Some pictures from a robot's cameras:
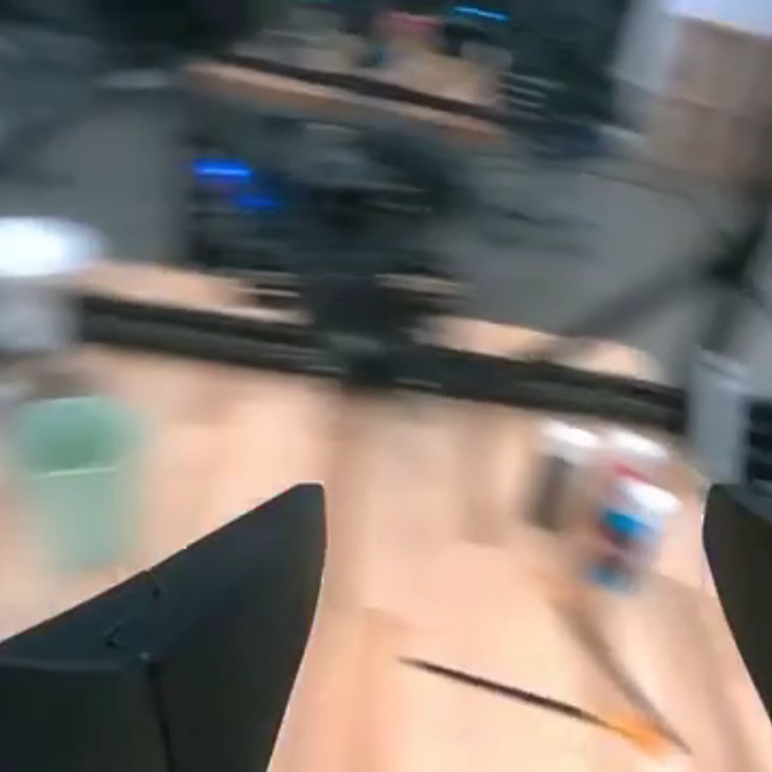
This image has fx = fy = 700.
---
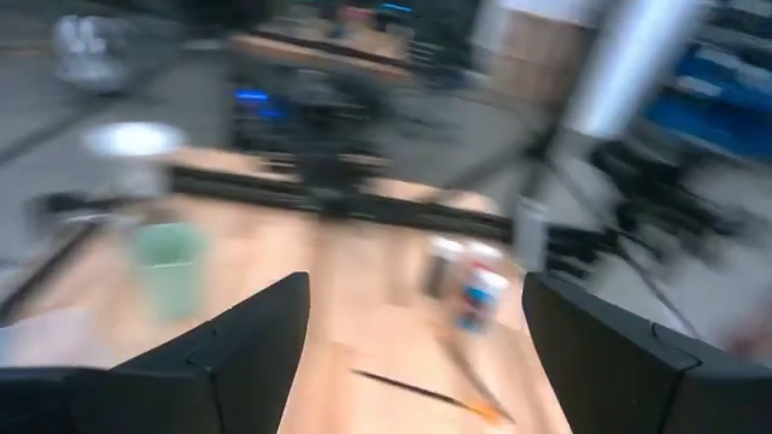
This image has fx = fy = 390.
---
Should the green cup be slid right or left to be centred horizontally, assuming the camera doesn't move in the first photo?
right

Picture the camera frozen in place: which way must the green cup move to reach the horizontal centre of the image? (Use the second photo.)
right

